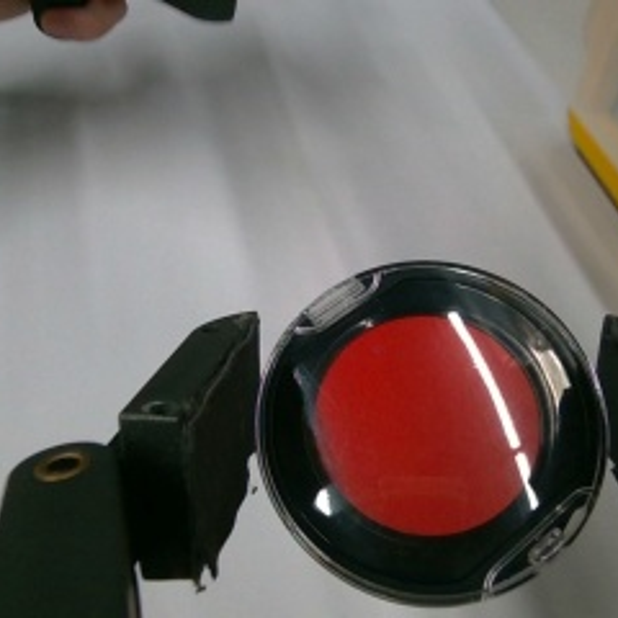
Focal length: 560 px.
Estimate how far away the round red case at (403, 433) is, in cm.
8.0
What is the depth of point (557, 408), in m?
0.082
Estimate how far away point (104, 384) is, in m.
0.231
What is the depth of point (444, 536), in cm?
7.4
